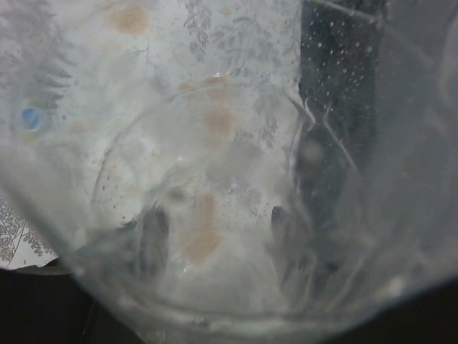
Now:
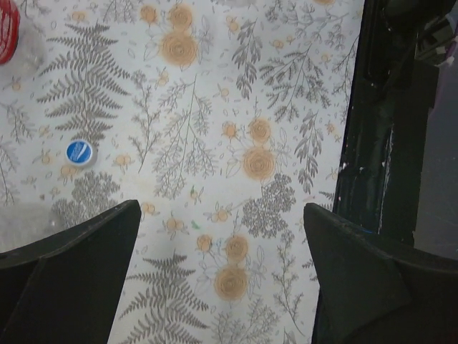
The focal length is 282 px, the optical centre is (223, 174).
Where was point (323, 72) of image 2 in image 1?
[271, 35]
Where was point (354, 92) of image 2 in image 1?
[304, 53]
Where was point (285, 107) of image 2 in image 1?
[239, 69]
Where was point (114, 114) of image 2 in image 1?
[68, 82]
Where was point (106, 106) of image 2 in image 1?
[59, 75]
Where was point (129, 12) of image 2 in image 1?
out of view
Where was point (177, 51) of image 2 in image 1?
[128, 21]
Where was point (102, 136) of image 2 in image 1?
[57, 104]
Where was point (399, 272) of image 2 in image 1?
on the gripper
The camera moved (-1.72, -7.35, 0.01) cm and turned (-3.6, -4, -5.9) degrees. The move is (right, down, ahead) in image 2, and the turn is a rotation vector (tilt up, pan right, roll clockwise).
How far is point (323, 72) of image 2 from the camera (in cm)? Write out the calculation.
Same point in image 1: (271, 35)
Lens distortion: small
Corrected for the turn = (271, 35) rotated by (3.6, 4, 5.9) degrees = (309, 17)
Disparity in y = 17 − 72 = -55 px
Pixels from centre = 17 − 174 = -157 px
Depth = (focal length × move down − pixels from centre × move ahead) ÷ disparity = (282 × (-7.35) − (-157) × 0.01) ÷ (-55) = (-2072.7 − (-1.57)) ÷ (-55) = -2071.13 ÷ (-55) = 37.7 cm
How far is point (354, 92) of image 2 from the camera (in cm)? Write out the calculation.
Same point in image 1: (304, 53)
Lens distortion: small
Corrected for the turn = (304, 53) rotated by (3.6, 4, 5.9) degrees = (342, 39)
Disparity in y = 39 − 92 = -53 px
Pixels from centre = 39 − 174 = -135 px
Depth = (focal length × move down − pixels from centre × move ahead) ÷ disparity = (282 × (-7.35) − (-135) × 0.01) ÷ (-53) = (-2072.7 − (-1.35)) ÷ (-53) = -2071.35 ÷ (-53) = 39.1 cm
